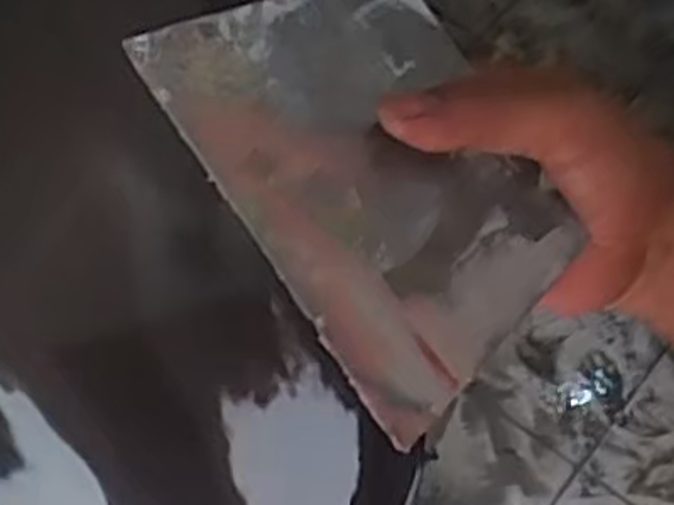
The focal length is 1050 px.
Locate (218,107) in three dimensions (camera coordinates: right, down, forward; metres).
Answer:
(-0.036, -0.044, 0.322)

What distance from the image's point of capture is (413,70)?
1.143 feet

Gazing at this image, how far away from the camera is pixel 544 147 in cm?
34.0

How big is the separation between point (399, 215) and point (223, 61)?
7.2cm

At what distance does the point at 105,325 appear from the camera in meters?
0.41

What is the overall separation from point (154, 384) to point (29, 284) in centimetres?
6.2

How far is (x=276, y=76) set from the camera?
33.1 cm

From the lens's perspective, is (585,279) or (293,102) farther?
(585,279)

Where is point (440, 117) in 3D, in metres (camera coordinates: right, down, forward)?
(0.032, -0.042, 0.327)

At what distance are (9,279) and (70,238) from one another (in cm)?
3.3

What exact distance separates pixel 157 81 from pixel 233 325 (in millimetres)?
143

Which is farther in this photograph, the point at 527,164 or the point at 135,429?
the point at 135,429

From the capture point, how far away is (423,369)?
31.7 cm

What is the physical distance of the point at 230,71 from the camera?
32.7 cm

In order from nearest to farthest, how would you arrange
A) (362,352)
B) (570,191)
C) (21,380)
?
(362,352) < (570,191) < (21,380)

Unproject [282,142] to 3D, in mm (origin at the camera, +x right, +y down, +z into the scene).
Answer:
(-17, -34, 325)

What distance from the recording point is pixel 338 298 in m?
0.32

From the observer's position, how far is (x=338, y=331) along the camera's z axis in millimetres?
312

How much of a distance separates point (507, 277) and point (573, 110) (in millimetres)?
56

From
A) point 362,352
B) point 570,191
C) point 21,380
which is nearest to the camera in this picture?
point 362,352

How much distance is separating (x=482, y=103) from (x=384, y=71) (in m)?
0.04

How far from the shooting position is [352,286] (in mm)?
317

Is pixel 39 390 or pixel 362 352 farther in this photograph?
pixel 39 390
